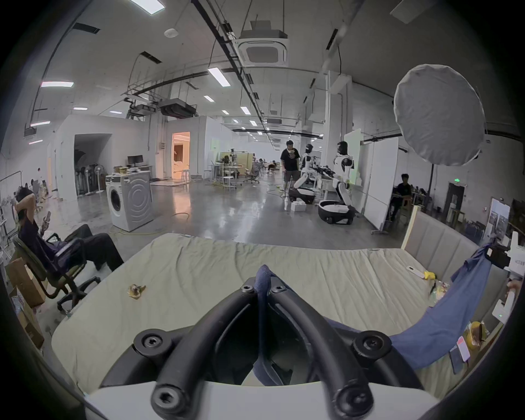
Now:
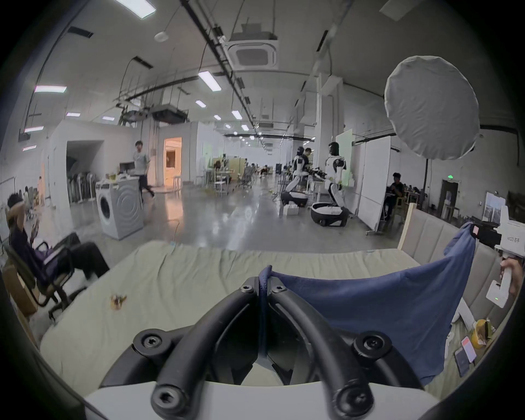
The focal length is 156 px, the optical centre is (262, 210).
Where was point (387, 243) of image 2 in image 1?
[391, 243]
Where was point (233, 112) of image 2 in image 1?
[241, 108]
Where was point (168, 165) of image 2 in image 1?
[176, 159]
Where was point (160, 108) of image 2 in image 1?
[168, 103]
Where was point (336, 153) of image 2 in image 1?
[345, 153]
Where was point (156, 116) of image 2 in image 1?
[164, 110]
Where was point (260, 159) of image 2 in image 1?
[268, 154]
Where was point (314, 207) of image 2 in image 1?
[321, 205]
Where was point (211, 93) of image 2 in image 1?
[220, 88]
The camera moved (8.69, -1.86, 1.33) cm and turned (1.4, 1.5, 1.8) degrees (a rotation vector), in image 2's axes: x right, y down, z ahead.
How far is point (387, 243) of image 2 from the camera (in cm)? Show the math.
Match in image 1: (391, 243)
Lens distortion: too large to triangulate
Depth ≈ 208.6 cm
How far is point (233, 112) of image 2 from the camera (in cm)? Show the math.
Match in image 1: (241, 108)
Lens distortion: too large to triangulate
Depth ≈ 630.8 cm
